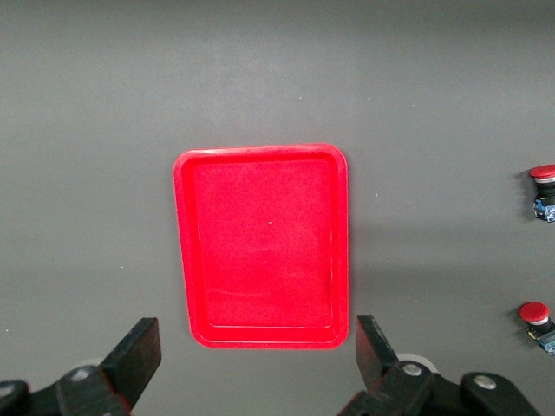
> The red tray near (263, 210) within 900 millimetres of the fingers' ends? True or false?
true
